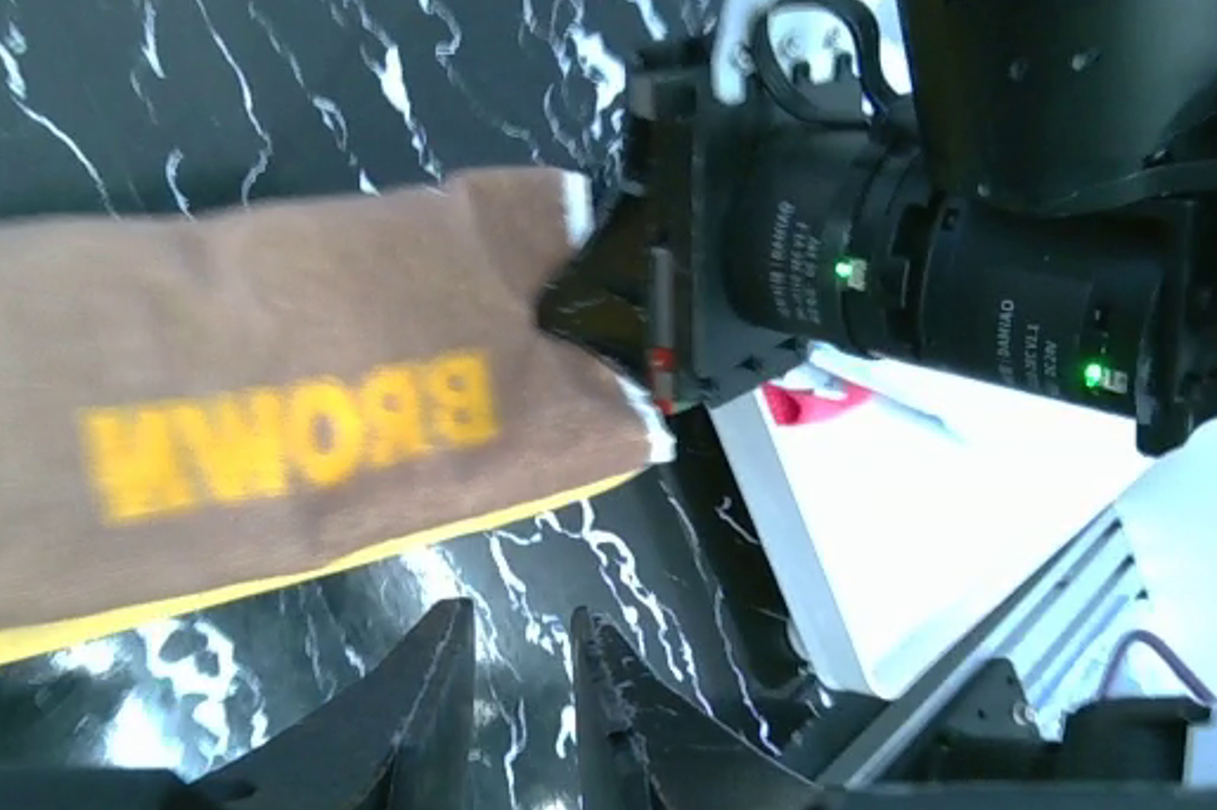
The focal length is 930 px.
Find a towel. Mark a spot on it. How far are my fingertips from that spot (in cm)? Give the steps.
Where the fingertips would meet: at (522, 628), depth ≈ 14.9 cm
Towel: at (121, 422), depth ≈ 28.7 cm
Forward = object depth - fingertip depth = 28.7 - 14.9 = 13.8 cm
Right of the fingertips ≈ -12.7 cm
Down from the fingertips ≈ -4.6 cm
Distance = √(forward² + right² + down²) = √(13.8² + (-12.7)² + (-4.6)²) = 19.3 cm
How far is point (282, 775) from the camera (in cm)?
7.6
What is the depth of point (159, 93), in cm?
33.8
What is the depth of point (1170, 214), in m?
0.167
